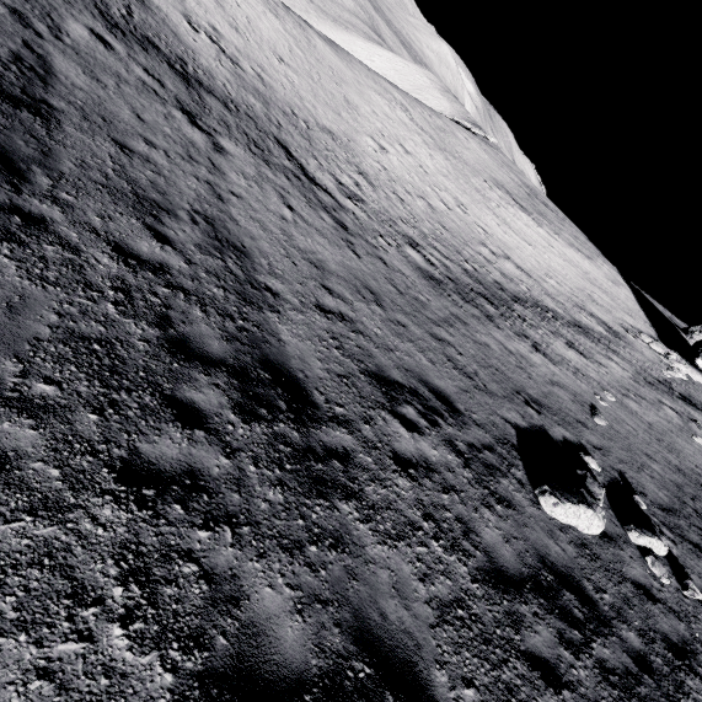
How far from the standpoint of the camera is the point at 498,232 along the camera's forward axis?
2633 centimetres

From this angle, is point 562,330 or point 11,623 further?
point 562,330

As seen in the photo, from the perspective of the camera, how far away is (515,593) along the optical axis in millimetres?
5964

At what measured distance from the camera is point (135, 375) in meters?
5.19

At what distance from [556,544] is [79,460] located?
25.9ft

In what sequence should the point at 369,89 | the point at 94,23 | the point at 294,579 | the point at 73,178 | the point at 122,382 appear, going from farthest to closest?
the point at 369,89 > the point at 94,23 > the point at 73,178 > the point at 122,382 > the point at 294,579

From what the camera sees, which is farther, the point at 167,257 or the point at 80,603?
the point at 167,257

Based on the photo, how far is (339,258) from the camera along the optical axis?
12.3 m

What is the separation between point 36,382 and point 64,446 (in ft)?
2.85

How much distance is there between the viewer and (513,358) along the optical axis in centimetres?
1408

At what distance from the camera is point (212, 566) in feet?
13.3

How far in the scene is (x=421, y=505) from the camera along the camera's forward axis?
6310 millimetres

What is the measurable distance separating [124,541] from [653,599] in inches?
377

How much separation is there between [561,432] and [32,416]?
39.6 feet

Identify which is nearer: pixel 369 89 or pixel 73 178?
pixel 73 178

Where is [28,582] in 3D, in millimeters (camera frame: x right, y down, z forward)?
(-2567, 1849, 3256)

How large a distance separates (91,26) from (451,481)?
54.6 feet

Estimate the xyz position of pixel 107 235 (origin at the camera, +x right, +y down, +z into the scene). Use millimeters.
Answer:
(-4083, -1950, 6811)

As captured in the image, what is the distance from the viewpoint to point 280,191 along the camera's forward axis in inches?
521

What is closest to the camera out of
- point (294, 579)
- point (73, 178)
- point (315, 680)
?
point (315, 680)

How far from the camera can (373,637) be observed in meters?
4.41

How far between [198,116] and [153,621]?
1464 cm

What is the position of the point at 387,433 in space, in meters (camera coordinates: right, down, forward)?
(0.70, 1.52, 7.23)
